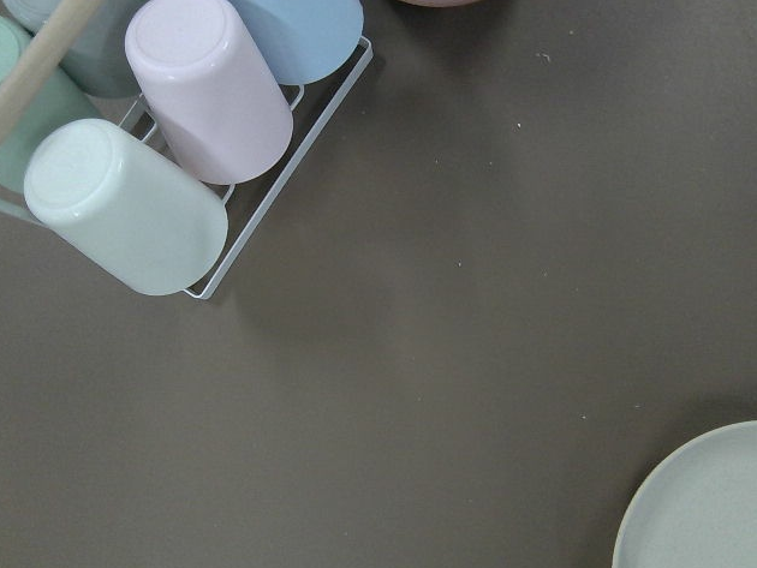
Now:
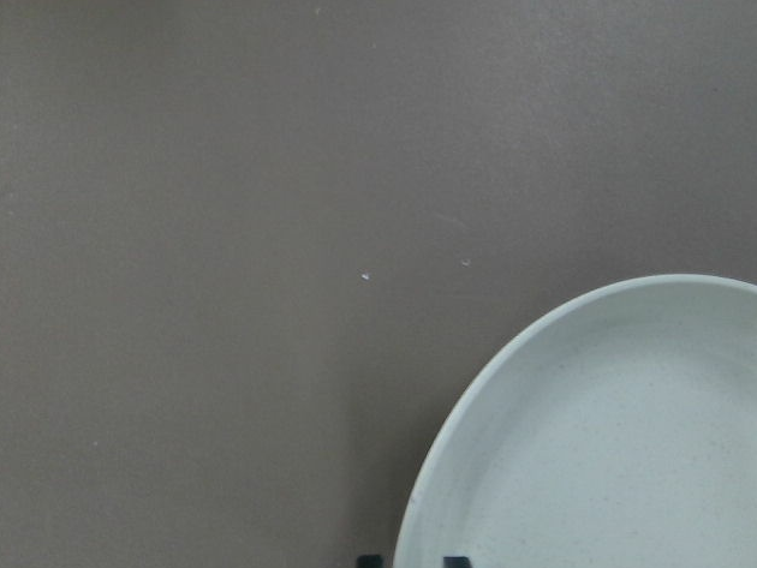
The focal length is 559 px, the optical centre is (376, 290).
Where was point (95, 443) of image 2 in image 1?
[467, 502]
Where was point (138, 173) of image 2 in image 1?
[467, 376]
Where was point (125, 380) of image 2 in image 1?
[475, 474]
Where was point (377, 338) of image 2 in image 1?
[590, 449]
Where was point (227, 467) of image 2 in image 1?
[525, 512]
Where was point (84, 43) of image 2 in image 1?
[433, 313]
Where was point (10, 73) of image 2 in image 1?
[404, 333]
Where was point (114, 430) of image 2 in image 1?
[474, 496]
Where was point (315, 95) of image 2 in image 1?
[546, 324]
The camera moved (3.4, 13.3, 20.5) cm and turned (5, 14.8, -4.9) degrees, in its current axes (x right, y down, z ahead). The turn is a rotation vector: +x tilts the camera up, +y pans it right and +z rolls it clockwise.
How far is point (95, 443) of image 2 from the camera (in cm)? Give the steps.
Same point in image 1: (467, 502)
Lens distortion: small
Corrected for the turn = (467, 502) rotated by (-5, -14.8, 4.9) degrees = (301, 560)
Disparity in x = 301 − 95 = 206 px
Pixels from centre = 301 − 376 = -75 px
Depth = (focal length × move right − pixels from centre × move ahead) / disparity = (559 × 3.4 − (-75) × 20.5) / 206 = (1900.6 − (-1537.5)) / 206 = 3438.1 / 206 = 16.7 cm
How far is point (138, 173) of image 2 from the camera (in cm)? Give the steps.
Same point in image 1: (467, 376)
Lens distortion: small
Corrected for the turn = (467, 376) rotated by (-5, -14.8, 4.9) degrees = (312, 428)
Disparity in y = 428 − 173 = 255 px
Pixels from centre = 428 − 290 = 138 px
Depth = (focal length × move down − pixels from centre × move ahead) / disparity = (559 × 13.3 − 138 × 20.5) / 255 = (7434.7 − 2829) / 255 = 4605.7 / 255 = 18.1 cm
